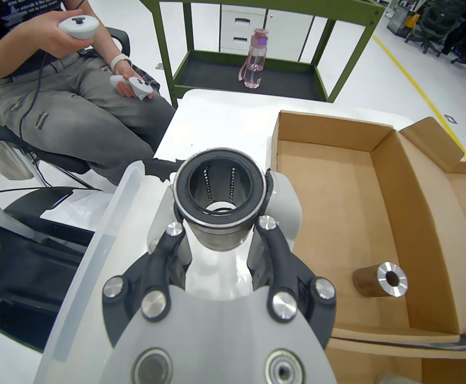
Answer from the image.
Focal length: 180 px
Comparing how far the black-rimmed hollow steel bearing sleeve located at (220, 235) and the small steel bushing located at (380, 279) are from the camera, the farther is the small steel bushing.
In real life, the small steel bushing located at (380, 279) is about 6.1 cm long.
